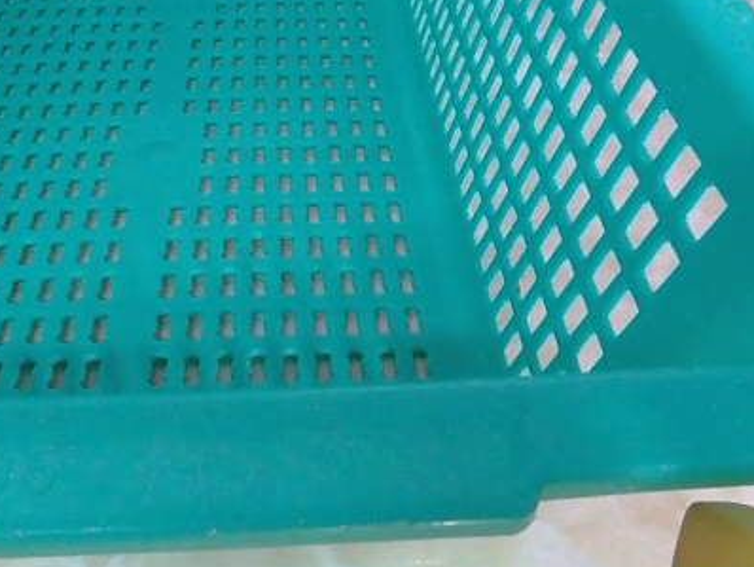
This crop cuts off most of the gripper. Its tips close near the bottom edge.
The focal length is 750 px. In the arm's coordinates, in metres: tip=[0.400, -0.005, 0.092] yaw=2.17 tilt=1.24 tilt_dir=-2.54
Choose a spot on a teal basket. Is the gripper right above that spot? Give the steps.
Teal basket: pixel (199, 171)
Where the gripper would land: (312, 542)
Offset right in the image ≈ -0.038 m
Offset up in the image ≈ 0.164 m
Image right, in the arm's axes = (cos(yaw), sin(yaw)) = (cos(2.17), sin(2.17)) = (-0.564, 0.826)
Image up, in the arm's axes = (-sin(yaw), cos(yaw)) = (-0.826, -0.564)
Move = offset right × image right + offset up × image up = -0.038 × (-0.564, 0.826) + 0.164 × (-0.826, -0.564) = (-0.114, -0.124) m
New position = tip + move = (0.400, -0.005) + (-0.114, -0.124) = (0.286, -0.129) m
Length of the move = √((-0.114)² + (-0.124)²) = 0.168 m
Lined up (within 0.02 m)? 0.168 ≥ 0.02, so no
